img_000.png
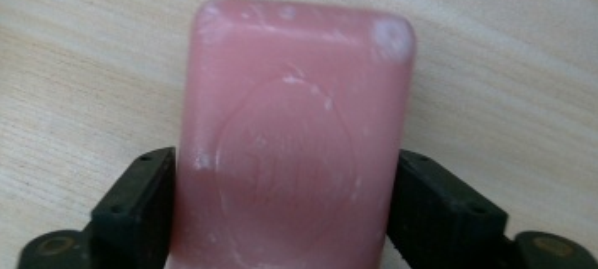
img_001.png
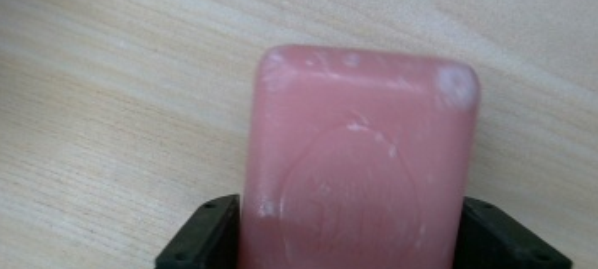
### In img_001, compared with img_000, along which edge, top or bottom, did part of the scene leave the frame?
bottom

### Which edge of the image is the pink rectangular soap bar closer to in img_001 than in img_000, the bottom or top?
bottom

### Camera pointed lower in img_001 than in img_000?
no

